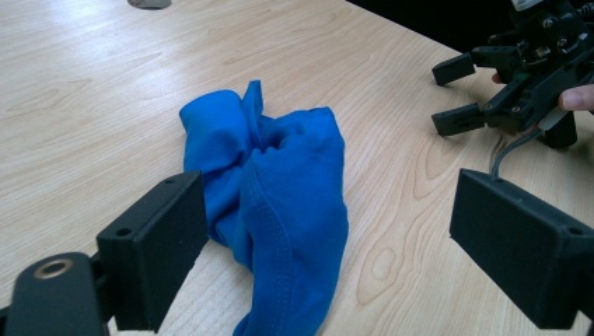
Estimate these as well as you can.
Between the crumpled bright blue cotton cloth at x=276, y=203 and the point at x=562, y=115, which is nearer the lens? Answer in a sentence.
Of the point at x=562, y=115 and the crumpled bright blue cotton cloth at x=276, y=203, the one in front from the camera's view is the crumpled bright blue cotton cloth at x=276, y=203.
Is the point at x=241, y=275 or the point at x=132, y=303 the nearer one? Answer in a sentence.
The point at x=241, y=275 and the point at x=132, y=303 differ in depth, and the closer of them is the point at x=132, y=303.
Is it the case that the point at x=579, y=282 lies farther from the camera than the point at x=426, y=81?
no
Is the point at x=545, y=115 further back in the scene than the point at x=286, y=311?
yes
